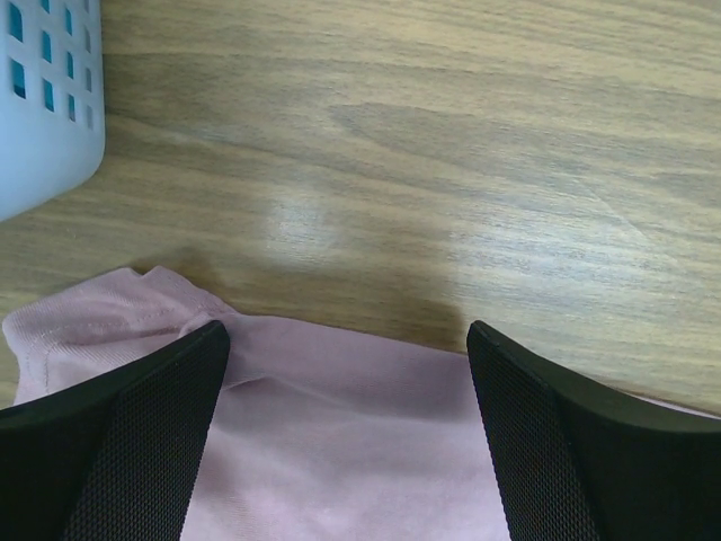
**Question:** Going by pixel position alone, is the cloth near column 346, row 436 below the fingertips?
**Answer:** yes

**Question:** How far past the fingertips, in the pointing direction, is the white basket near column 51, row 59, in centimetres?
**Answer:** 2.0 centimetres

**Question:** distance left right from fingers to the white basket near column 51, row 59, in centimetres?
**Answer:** 6.5 centimetres left

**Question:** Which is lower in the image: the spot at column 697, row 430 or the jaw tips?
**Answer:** the spot at column 697, row 430

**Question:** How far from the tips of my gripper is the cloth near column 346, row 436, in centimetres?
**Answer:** 4.3 centimetres

